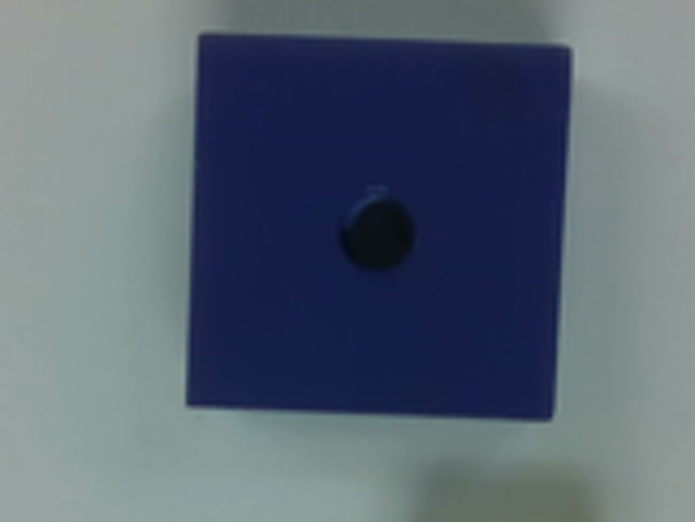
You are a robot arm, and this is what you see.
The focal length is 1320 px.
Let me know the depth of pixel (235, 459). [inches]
About 12.2 in from the camera.

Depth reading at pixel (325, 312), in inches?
Roughly 11.2 in from the viewpoint.

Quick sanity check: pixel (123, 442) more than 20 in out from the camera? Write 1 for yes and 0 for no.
0

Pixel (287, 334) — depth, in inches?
Maybe 11.1 in.

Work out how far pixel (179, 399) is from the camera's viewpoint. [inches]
12.2 in from the camera.

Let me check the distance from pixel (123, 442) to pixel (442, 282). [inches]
Roughly 3.4 in.

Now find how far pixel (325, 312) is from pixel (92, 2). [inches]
3.7 in or so.

